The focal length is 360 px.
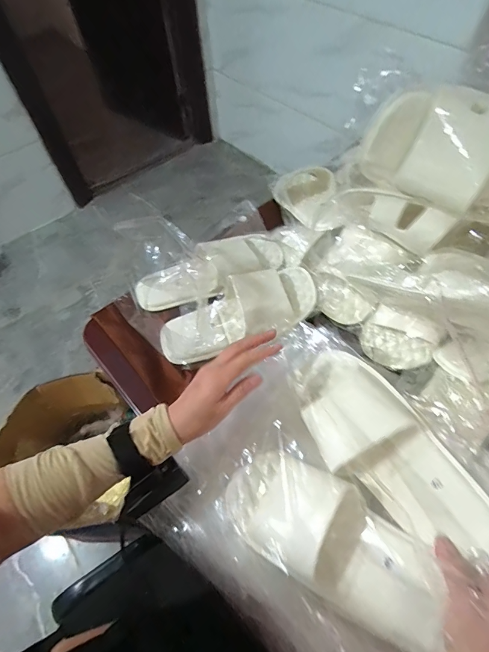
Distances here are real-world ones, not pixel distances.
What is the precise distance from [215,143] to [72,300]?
1.193m

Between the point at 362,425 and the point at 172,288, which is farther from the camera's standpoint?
the point at 172,288

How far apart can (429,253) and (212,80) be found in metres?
2.048

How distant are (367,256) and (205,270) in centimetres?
25.5

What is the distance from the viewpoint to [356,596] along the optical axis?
35.4 centimetres

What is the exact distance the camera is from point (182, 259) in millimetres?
571

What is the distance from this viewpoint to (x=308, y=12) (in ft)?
5.023

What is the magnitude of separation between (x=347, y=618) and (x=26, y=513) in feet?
1.068

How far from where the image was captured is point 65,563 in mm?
1098

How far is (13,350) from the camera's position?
150.4 cm

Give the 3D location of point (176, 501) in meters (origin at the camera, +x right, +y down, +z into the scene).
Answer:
(-0.084, 0.217, 0.438)

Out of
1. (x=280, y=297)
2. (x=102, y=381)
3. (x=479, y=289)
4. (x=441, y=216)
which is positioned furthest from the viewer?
(x=102, y=381)

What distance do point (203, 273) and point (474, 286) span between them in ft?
1.246

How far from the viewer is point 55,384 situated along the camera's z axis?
0.949 meters

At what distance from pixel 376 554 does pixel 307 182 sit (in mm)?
669

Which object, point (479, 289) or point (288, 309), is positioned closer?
point (479, 289)

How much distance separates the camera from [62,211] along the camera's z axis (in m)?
2.169

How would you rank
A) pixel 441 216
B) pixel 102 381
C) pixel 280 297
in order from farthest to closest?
1. pixel 102 381
2. pixel 280 297
3. pixel 441 216

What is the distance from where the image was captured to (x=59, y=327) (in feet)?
4.935

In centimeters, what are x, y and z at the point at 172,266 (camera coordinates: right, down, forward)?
(-11.6, -9.6, 57.6)

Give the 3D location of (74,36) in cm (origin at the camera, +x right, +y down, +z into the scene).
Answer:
(-95.3, -162.2, 201.6)

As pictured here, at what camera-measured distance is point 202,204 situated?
1957mm

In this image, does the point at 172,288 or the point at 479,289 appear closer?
the point at 479,289
